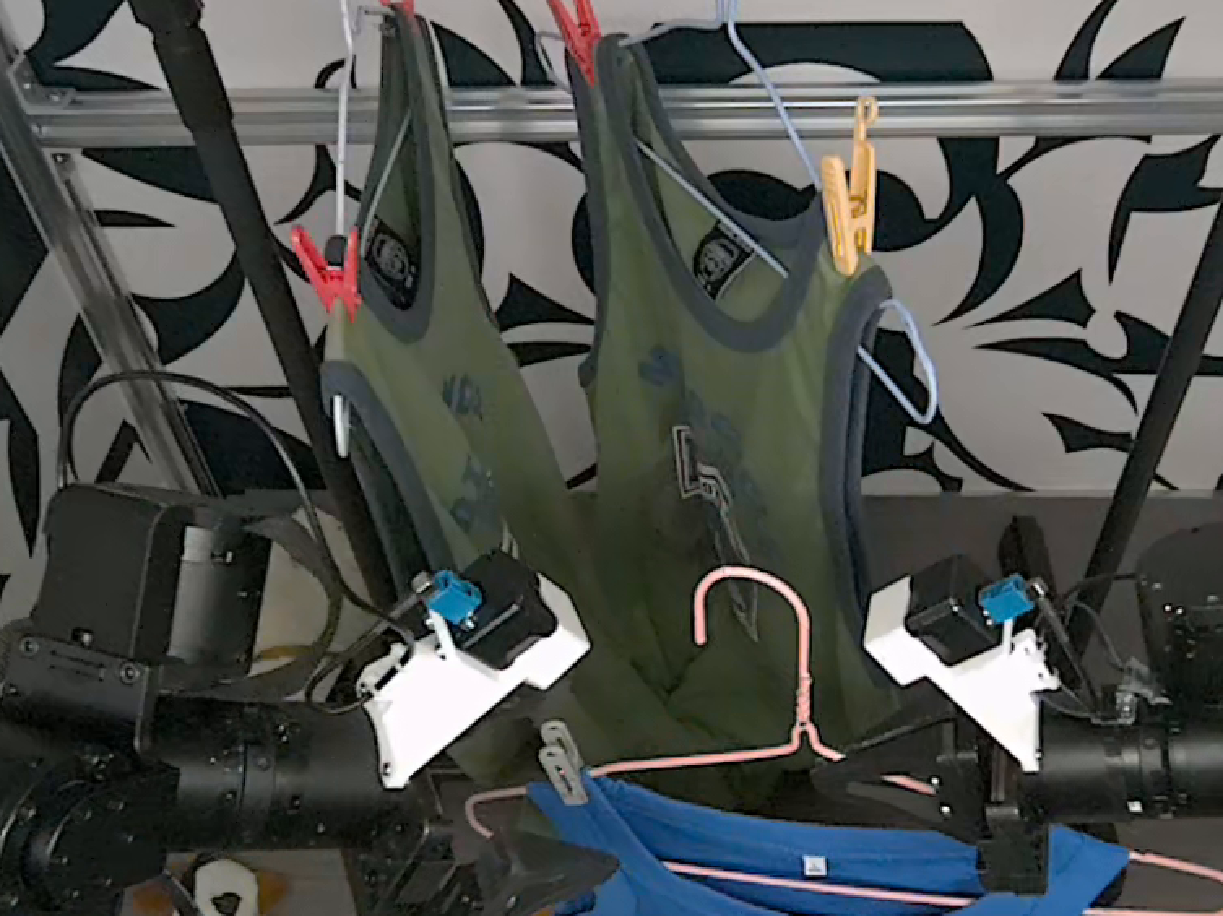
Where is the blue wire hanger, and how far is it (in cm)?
(898, 349), 115.8 cm
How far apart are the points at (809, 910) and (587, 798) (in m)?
0.152
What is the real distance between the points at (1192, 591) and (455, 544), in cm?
40.7
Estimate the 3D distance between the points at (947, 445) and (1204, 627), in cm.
81.4
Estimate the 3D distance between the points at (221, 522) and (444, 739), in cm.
11.0
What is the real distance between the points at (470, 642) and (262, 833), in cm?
10.3
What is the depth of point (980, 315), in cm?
110.8
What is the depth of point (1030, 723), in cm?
51.0
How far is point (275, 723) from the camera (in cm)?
44.6
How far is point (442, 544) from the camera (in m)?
0.674
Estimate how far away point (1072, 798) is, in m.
0.505
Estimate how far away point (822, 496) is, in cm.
71.6
